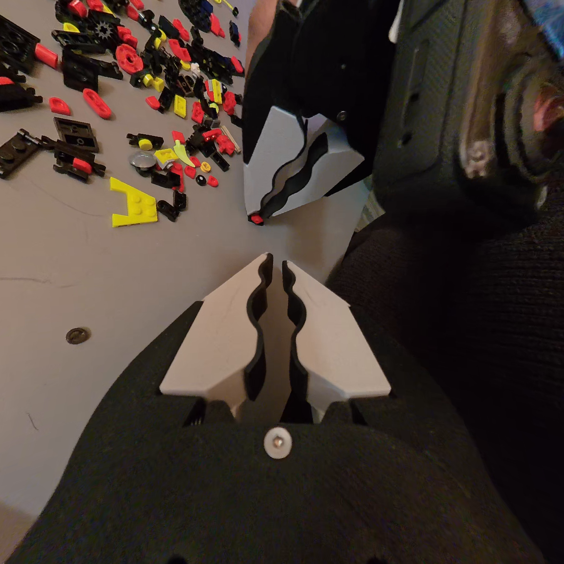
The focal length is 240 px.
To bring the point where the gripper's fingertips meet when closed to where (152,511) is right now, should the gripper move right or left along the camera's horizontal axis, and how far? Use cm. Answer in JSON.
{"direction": "left", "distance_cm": 2.3}

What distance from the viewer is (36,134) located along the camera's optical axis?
0.12 meters

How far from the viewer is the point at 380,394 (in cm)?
6.4

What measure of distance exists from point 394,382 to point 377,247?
232mm

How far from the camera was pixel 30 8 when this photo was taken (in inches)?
5.34

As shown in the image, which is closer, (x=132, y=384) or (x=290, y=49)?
(x=132, y=384)

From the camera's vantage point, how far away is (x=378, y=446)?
0.05 metres

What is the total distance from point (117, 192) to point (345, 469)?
0.575 ft

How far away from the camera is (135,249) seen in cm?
14.4

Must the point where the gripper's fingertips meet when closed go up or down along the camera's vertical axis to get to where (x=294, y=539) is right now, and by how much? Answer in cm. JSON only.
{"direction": "down", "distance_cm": 5.6}

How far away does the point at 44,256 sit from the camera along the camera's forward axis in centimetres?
11.5

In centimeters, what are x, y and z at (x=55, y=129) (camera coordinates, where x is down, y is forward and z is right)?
(-8.4, 13.0, -12.4)

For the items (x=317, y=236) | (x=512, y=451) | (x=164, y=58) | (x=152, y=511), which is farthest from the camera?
(x=317, y=236)

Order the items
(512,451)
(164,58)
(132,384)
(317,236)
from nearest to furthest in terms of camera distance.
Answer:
1. (132,384)
2. (512,451)
3. (164,58)
4. (317,236)

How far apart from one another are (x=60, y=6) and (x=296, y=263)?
23.4 cm

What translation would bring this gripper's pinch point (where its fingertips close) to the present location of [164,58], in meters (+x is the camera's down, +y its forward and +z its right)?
(-0.163, 0.035, -0.093)

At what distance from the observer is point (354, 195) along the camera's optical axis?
0.40 m

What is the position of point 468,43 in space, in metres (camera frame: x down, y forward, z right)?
(-0.045, 0.045, 0.035)

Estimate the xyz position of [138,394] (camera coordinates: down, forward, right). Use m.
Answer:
(0.030, 0.063, -0.038)

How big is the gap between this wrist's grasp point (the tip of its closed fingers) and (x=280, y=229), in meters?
0.10

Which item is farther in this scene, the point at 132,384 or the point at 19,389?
the point at 19,389

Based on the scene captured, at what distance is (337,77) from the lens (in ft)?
0.33

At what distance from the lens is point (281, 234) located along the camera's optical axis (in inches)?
9.54

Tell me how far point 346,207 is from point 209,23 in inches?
10.15

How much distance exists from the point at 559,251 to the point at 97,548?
0.20 m

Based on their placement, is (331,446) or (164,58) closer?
(331,446)

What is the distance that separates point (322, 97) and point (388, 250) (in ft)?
0.61
